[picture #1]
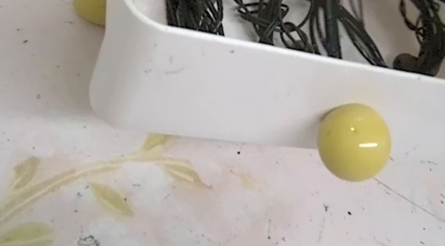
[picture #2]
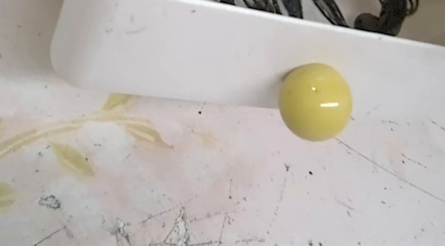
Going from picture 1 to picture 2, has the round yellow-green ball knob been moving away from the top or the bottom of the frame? The bottom
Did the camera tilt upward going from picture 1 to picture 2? No
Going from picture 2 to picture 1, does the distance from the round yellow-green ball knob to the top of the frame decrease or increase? Increase
